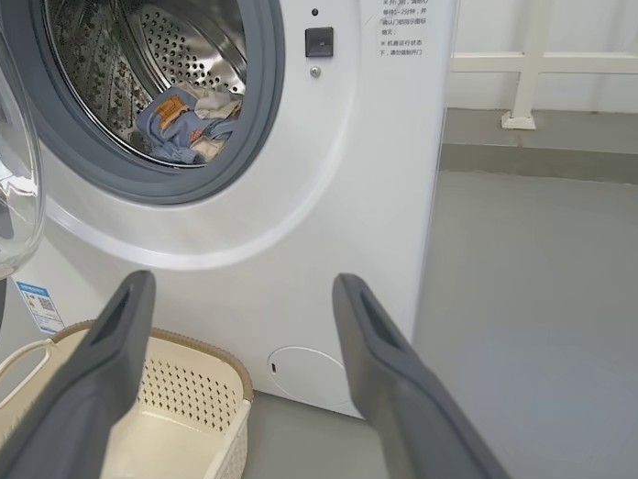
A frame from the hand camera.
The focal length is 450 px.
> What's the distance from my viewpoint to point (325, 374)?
approximately 527 mm
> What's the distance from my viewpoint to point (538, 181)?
approximately 1110 mm
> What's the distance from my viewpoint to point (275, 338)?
approximately 513 mm
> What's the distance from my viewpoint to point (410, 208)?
approximately 384 mm
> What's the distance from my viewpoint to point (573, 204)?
approximately 1020 mm
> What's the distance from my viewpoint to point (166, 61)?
approximately 660 mm
